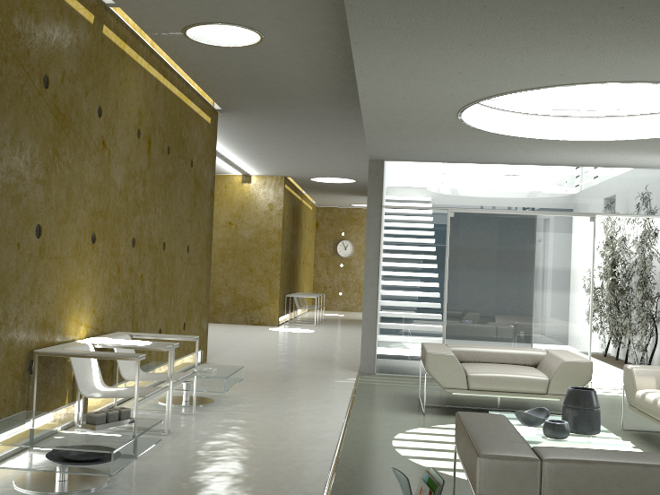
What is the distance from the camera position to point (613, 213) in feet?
32.2

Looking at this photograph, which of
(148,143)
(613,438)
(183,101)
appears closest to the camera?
(613,438)

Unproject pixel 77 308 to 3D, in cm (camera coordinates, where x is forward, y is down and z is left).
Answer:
(594, 46, 191)

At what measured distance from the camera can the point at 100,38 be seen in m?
6.20

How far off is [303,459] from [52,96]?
118 inches

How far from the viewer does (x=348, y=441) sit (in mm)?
5957

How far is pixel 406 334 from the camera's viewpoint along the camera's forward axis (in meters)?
10.0

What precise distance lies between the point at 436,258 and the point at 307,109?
8.17 feet

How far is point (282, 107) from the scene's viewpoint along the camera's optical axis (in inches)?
394

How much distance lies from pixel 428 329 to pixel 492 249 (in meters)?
1.27

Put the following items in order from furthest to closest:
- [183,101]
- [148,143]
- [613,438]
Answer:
[183,101] → [148,143] → [613,438]

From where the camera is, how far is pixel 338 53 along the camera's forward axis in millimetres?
7430

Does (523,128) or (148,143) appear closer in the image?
(148,143)

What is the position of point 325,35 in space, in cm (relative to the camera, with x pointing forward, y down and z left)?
(688, -183, 4)

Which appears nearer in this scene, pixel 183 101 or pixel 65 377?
pixel 65 377

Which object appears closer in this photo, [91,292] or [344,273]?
[91,292]

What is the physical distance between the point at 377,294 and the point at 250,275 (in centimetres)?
770

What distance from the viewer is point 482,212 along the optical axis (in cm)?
993

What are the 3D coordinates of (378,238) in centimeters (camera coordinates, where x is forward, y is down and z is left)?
(1007, -11, -62)

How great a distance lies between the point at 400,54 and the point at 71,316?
9.92 feet

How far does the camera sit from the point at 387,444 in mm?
5932

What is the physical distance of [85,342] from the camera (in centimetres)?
581

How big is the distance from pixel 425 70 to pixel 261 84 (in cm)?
357
